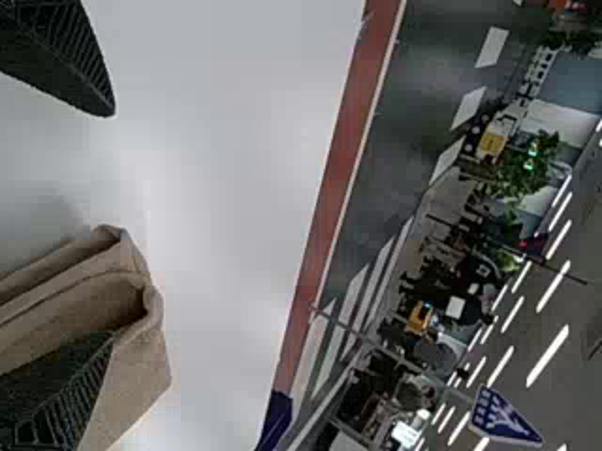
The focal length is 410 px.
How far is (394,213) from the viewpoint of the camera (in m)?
5.08

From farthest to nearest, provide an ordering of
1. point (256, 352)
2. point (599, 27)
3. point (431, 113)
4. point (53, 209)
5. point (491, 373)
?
point (599, 27), point (491, 373), point (431, 113), point (256, 352), point (53, 209)

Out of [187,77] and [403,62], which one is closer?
[187,77]

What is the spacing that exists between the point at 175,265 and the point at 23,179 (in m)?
0.18

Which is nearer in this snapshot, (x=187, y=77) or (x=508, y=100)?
(x=187, y=77)

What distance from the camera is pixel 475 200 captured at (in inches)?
348.33

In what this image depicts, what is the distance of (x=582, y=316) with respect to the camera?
5.79 m

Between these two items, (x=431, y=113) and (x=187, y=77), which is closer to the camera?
(x=187, y=77)

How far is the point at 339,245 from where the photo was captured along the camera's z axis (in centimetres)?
368.8

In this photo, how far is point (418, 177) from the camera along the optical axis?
5.47 metres

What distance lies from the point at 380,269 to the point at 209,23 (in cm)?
576.4

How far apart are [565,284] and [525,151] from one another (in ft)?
9.72

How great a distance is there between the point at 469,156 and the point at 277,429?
735.6 centimetres

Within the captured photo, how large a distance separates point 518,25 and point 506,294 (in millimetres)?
4926

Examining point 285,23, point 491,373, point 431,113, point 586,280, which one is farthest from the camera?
point 491,373

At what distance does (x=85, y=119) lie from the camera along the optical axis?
0.780ft

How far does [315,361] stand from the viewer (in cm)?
491.5

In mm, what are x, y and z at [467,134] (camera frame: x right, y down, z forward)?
(3209, -1769, 8037)

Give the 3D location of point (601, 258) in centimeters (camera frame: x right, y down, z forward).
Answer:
(438.1, 48.2, 616.0)

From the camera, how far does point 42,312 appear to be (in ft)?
0.78

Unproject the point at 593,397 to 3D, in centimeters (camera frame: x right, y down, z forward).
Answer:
(307.4, 181.6, 443.6)

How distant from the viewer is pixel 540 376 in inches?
239.32

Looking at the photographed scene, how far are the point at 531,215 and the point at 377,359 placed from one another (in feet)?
15.47
